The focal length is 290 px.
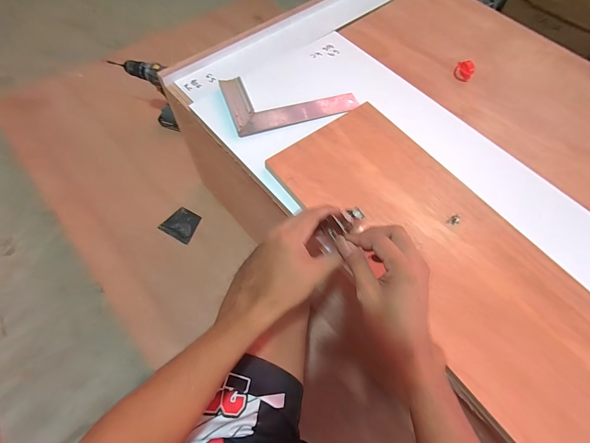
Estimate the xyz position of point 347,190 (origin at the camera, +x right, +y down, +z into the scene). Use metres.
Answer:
(0.085, -0.050, 0.475)

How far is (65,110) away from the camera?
1.015 m

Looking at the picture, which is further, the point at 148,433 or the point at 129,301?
the point at 129,301

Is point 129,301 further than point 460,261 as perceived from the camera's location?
Yes

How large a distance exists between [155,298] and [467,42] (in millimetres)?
1039

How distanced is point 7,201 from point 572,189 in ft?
5.076

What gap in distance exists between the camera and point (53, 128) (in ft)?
3.272

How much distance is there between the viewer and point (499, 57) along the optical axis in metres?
0.679

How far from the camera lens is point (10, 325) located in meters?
0.836

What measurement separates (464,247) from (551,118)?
0.387 m

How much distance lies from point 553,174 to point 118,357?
1.102 meters

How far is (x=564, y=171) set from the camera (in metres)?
0.559

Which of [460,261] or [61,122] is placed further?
[61,122]

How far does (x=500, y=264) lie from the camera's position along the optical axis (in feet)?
1.415

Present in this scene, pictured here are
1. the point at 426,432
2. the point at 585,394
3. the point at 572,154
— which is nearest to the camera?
the point at 426,432

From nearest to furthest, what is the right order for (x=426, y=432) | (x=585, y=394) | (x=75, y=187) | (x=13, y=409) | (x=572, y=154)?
(x=426, y=432)
(x=585, y=394)
(x=572, y=154)
(x=13, y=409)
(x=75, y=187)

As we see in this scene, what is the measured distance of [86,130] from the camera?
1007mm

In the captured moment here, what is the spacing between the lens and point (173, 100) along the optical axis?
23.99 inches

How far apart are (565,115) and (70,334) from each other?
1297 mm

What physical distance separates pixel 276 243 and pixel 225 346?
0.129m

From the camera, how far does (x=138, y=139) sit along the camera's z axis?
99.5 cm

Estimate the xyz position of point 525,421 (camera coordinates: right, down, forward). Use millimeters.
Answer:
(273, 237, 349)

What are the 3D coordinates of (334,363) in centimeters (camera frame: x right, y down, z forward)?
(9.7, 34.8, 72.2)
